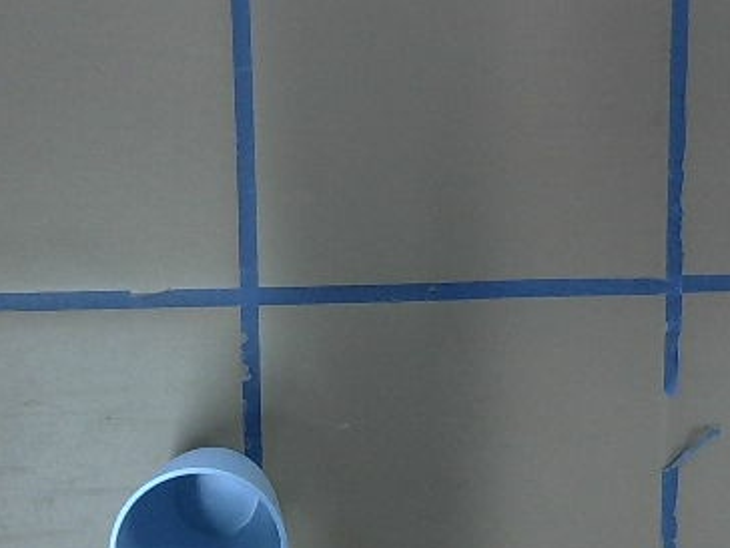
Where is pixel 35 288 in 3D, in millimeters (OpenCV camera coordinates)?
(-177, 8, 497)

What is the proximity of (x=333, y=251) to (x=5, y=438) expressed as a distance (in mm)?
206

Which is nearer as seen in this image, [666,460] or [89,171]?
[89,171]

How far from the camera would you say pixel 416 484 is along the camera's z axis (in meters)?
0.520

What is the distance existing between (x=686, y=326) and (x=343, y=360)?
0.645 ft

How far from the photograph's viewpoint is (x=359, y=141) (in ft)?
1.680

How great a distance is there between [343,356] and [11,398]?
7.17 inches

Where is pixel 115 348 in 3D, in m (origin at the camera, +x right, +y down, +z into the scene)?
(-0.136, 0.040, 0.502)

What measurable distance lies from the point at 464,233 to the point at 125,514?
0.236 metres

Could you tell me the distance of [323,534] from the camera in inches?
20.31

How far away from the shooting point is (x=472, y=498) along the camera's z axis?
1.716ft

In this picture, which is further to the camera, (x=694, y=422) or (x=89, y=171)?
(x=694, y=422)

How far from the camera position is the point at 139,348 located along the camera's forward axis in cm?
50.3

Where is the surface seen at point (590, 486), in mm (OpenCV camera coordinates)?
(130, 122, 529)

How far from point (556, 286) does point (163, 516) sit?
0.823 feet

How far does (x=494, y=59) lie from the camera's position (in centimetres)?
51.8

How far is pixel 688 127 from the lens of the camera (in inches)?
20.85

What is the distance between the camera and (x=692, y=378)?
0.533 meters

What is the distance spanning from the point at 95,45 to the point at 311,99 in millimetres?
116

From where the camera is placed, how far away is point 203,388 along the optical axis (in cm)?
50.8

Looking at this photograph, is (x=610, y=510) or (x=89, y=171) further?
(x=610, y=510)
